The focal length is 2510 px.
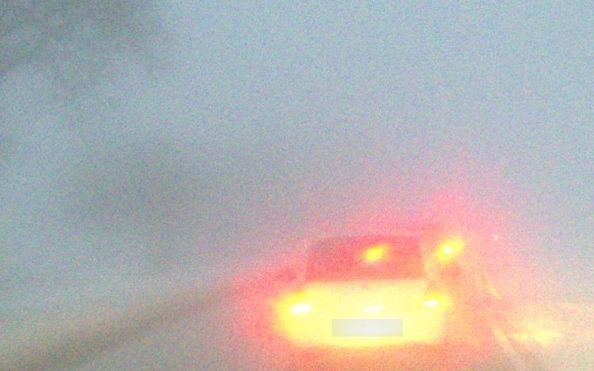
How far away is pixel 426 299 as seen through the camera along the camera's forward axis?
78.7ft

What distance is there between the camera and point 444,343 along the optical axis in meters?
24.0

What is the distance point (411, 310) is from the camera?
24.0 meters

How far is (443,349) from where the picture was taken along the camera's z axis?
2386cm

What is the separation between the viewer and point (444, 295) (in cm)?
2398

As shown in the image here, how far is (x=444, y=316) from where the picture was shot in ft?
78.3

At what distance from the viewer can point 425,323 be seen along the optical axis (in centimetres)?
2397

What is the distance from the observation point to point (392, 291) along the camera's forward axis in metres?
24.0

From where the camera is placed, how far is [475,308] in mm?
24071
